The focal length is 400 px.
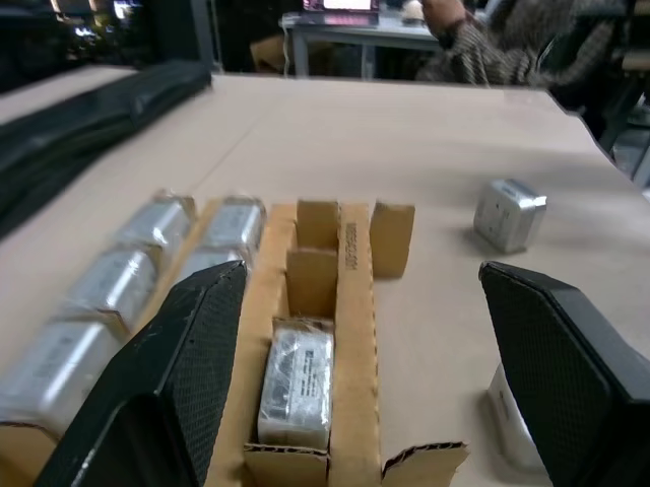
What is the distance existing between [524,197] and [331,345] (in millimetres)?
181

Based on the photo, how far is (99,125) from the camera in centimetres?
38.2

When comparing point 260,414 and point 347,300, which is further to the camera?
point 347,300

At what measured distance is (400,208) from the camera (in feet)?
0.761

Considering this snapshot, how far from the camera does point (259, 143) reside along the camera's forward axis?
43.5 centimetres

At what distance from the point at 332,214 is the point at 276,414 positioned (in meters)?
0.135

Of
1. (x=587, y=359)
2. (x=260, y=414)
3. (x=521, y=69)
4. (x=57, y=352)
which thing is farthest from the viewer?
(x=521, y=69)

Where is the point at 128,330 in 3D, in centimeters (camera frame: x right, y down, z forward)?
(-8.6, 3.8, 17.4)

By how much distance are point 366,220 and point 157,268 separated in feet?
0.380

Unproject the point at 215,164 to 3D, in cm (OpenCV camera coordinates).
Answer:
(-10.7, -7.9, 39.2)

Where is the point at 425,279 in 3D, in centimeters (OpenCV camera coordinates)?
(6.3, 2.2, 25.1)

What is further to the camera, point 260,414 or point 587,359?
point 260,414

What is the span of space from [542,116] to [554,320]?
0.545 meters

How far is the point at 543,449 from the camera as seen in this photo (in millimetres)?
73

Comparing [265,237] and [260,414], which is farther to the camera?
[265,237]

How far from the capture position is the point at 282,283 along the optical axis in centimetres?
19.1

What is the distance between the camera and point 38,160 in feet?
1.041

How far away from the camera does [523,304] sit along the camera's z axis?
0.269ft

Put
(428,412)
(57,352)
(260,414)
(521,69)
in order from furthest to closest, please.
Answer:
(521,69)
(428,412)
(57,352)
(260,414)

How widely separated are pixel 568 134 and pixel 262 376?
47.9 cm

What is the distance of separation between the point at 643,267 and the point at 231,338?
29.0cm

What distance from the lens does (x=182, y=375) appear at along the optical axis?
0.062 m

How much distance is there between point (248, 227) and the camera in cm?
21.2
